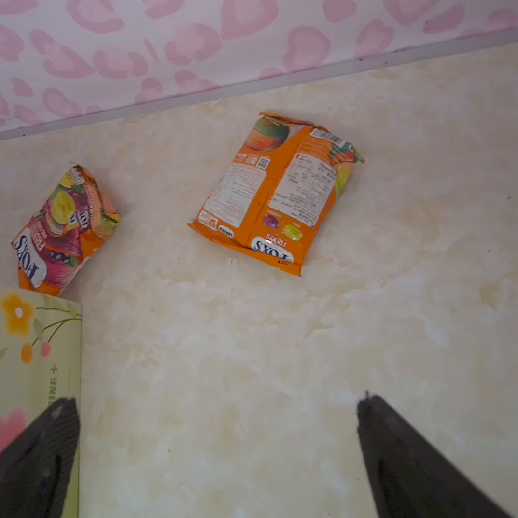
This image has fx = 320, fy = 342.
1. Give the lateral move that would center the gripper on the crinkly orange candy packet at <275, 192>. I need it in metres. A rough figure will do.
right 0.06
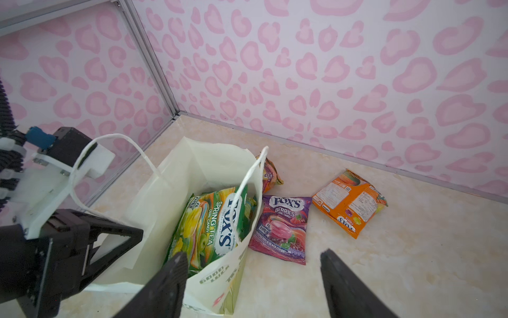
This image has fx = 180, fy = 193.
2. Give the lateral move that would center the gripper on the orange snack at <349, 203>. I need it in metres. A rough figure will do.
right 0.24
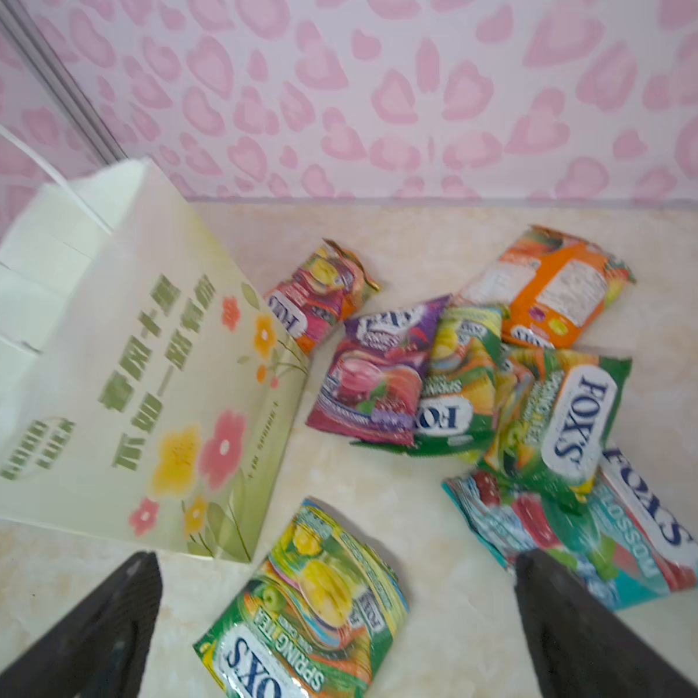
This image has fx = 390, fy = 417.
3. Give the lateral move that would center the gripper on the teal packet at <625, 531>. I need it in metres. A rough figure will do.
right 0.21
